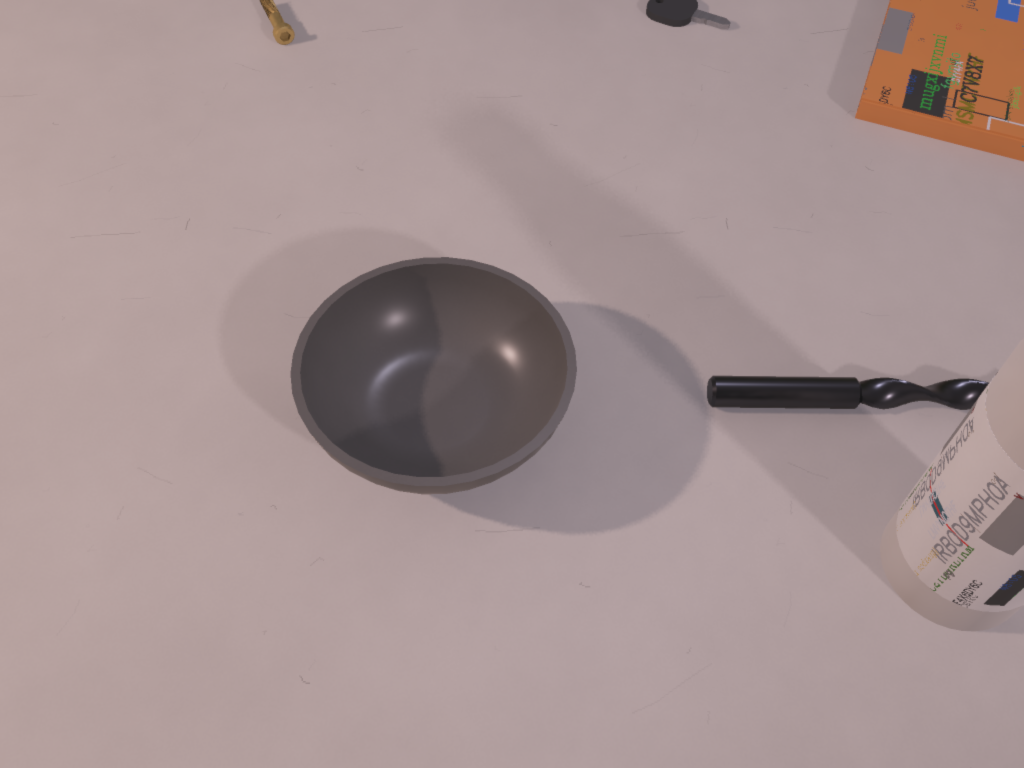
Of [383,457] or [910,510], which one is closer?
[910,510]

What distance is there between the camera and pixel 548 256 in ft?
1.206

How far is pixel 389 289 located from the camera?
0.328 m

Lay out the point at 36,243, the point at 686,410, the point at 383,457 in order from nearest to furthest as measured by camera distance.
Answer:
1. the point at 383,457
2. the point at 686,410
3. the point at 36,243

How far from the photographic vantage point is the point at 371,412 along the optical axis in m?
0.319

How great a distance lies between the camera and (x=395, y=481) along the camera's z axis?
276 mm

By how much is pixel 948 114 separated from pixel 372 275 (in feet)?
0.848

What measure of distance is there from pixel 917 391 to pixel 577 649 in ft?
0.478

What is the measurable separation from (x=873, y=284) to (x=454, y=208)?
0.164 metres

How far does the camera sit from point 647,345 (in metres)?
0.343

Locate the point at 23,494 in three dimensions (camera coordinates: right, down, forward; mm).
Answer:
(-155, 35, 304)

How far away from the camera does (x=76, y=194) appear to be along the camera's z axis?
0.383m

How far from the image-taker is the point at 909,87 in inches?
16.37

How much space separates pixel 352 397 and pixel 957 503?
0.608 feet

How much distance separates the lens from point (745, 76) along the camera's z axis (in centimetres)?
43.4

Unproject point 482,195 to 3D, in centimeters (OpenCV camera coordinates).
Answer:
(-1.2, -7.6, 38.6)

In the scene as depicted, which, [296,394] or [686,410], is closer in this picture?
[296,394]
